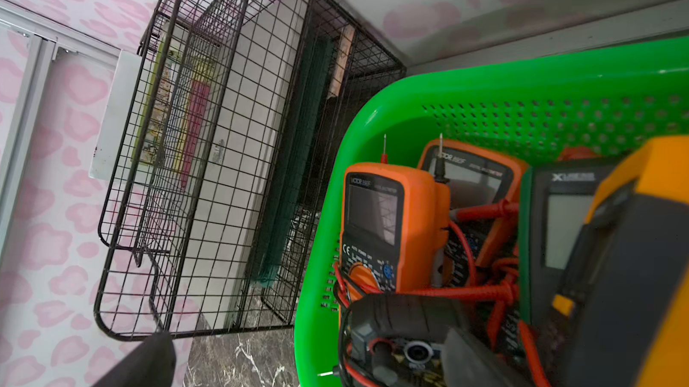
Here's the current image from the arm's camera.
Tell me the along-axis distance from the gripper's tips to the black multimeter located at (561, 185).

Roughly 6.6 cm.

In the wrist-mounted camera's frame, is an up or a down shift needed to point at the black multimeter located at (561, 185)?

Up.

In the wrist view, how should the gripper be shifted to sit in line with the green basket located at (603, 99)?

14.6 cm to the right and 6.0 cm up.

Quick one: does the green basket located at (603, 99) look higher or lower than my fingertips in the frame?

Higher.

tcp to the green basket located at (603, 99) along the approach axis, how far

Roughly 8.4 cm.

